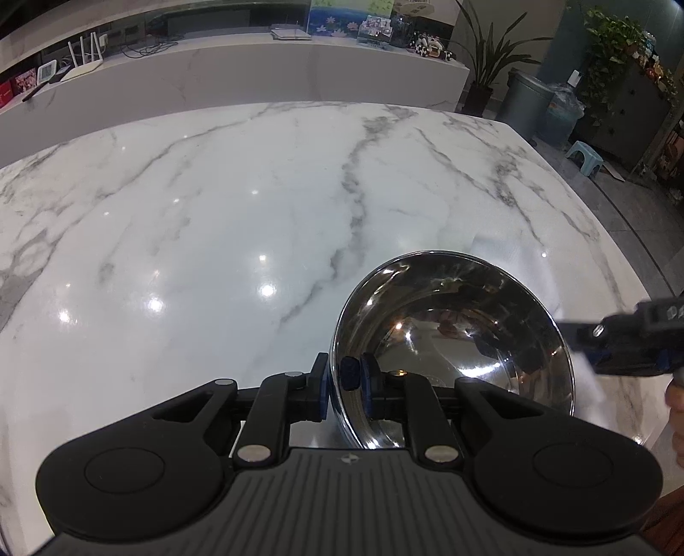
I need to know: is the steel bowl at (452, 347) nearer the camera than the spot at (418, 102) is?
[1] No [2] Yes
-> 2
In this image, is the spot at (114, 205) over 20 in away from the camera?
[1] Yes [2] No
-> 2
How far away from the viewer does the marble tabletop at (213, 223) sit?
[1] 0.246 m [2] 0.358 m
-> 1
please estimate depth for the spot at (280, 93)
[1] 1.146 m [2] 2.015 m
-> 1
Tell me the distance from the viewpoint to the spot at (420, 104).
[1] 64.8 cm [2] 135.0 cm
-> 2
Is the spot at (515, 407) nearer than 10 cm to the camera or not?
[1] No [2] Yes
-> 2
